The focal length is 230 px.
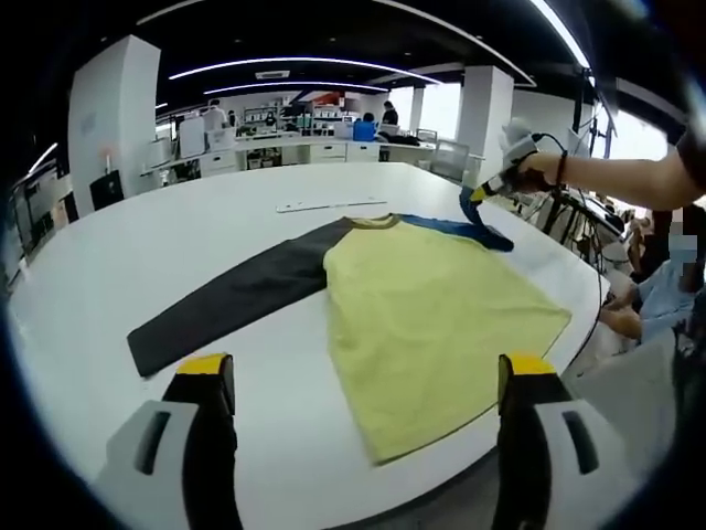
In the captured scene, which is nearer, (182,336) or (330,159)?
(182,336)

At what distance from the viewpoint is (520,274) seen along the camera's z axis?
37.5 cm

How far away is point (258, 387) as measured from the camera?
7.41 inches

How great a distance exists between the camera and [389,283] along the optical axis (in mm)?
331

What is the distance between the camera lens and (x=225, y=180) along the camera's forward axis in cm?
81.3

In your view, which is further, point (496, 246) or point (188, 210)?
point (188, 210)

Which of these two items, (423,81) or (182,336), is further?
(423,81)

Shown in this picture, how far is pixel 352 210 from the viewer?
1.834 feet

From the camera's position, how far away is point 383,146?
259.1cm

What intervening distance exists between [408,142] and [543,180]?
109.51 inches

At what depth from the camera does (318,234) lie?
0.431 m

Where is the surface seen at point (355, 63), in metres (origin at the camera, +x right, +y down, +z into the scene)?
(-0.165, -4.363, 3.759)

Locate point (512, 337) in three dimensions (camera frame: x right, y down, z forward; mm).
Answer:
(198, 100, 252)

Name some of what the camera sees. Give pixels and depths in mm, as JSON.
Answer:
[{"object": "white table", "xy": [164, 244], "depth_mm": 404}, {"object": "garment", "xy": [430, 315], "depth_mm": 285}, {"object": "dark sleeve", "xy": [233, 303], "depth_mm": 274}]

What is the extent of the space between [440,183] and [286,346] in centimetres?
85.3

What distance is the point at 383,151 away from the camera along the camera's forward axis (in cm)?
274.7

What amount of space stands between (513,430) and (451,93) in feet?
19.628

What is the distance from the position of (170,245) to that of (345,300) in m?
0.443
